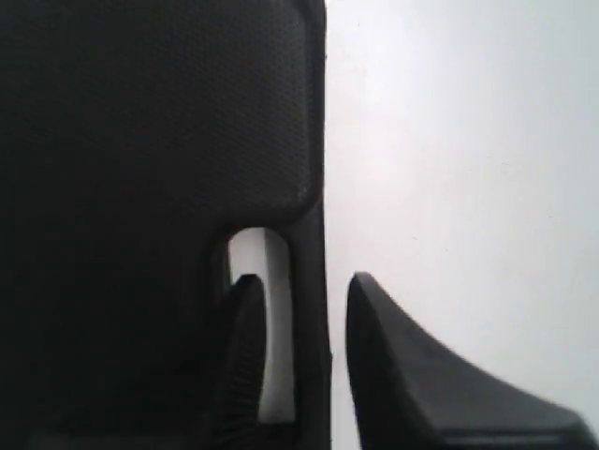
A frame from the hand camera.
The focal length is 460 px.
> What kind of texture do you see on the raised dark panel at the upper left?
a fine, dotted texture
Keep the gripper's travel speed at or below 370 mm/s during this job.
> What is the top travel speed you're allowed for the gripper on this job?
The top travel speed allowed is 370 mm/s.
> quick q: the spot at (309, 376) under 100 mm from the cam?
no
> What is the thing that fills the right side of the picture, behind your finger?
a plain, pale flat surface
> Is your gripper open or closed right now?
Your gripper is open, with a gap between its two fingers.
